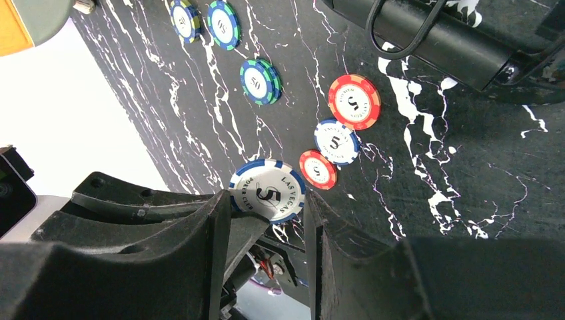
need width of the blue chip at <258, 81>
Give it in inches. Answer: 1.6 inches.
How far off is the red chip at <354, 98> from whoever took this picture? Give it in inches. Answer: 7.7 inches.
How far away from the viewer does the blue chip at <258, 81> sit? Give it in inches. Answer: 9.8 inches.
